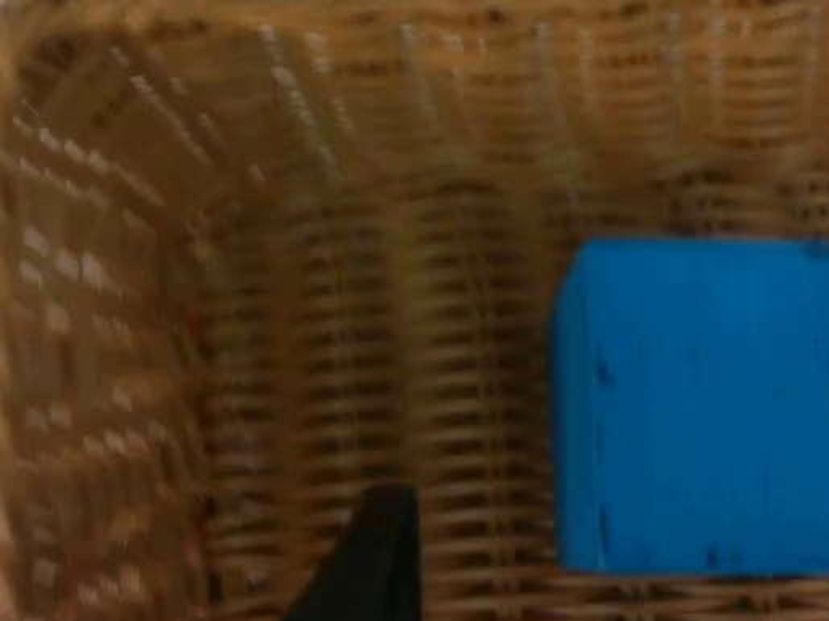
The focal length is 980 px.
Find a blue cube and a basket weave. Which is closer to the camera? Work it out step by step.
Blue cube: at (731, 407), depth ≈ 14.5 cm
Basket weave: at (327, 275), depth ≈ 21.0 cm
Compare the depths: 14.5 < 21.0
Closer: blue cube
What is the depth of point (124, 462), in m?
0.186
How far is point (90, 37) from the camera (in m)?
0.179
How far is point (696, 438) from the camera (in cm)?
14.3
